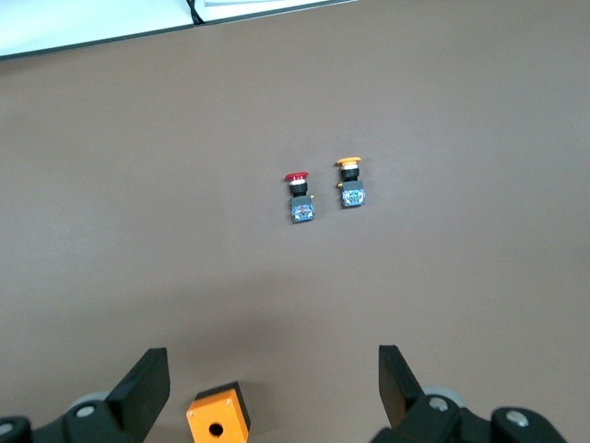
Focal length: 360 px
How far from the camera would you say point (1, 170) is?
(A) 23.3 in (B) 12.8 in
A

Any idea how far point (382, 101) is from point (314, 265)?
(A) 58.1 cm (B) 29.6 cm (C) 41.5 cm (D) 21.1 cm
B

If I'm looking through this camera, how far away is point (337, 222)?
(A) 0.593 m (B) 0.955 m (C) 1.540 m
A

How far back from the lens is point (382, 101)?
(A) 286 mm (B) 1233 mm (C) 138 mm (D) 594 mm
D

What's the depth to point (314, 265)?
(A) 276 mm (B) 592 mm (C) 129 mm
B

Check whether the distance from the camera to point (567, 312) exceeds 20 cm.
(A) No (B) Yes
B

